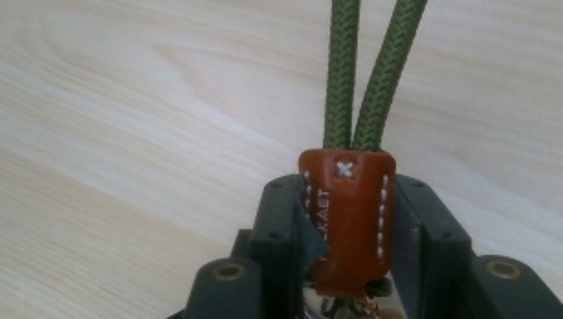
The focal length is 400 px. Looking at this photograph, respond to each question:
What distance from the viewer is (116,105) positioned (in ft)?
0.620

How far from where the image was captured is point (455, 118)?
0.148m

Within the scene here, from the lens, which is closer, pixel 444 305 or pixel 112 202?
pixel 444 305

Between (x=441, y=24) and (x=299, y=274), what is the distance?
132mm

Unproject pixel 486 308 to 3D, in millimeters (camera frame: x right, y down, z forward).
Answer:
(31, 23, 57)

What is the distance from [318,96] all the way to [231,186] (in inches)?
2.00

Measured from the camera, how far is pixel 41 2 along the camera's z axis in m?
0.224

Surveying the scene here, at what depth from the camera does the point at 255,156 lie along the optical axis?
0.163 m

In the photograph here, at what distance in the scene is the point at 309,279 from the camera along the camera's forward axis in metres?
0.083

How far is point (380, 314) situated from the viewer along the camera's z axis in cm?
9.7

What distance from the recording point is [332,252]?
8.1cm

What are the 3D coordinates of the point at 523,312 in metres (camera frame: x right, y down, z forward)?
(0.035, 0.022, 0.054)

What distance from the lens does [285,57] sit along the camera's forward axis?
0.176 meters

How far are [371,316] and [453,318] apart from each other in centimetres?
3.1

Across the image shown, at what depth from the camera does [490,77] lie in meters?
0.150

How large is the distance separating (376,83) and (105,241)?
0.443ft

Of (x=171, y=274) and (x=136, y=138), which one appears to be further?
(x=136, y=138)

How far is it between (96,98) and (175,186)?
0.208ft

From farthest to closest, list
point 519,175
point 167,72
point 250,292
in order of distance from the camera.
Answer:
point 167,72, point 519,175, point 250,292

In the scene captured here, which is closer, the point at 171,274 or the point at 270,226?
the point at 270,226

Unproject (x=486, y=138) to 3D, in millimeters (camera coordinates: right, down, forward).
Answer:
(76, -8, 143)

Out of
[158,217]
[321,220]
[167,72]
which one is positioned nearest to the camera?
[321,220]

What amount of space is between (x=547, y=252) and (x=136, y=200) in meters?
0.156
